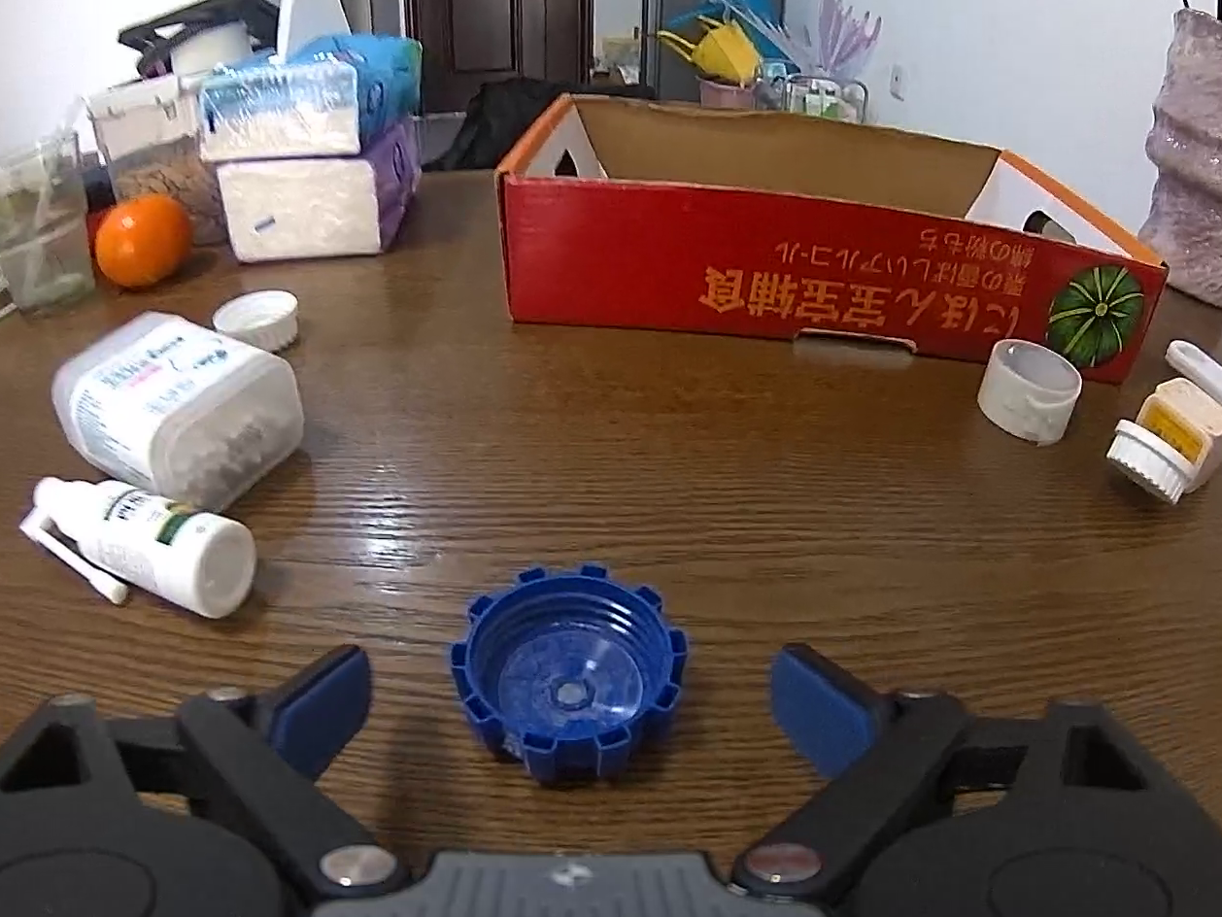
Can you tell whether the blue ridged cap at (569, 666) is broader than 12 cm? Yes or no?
no
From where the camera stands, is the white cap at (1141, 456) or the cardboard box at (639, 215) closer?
the white cap
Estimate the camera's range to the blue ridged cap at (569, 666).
16.5 cm
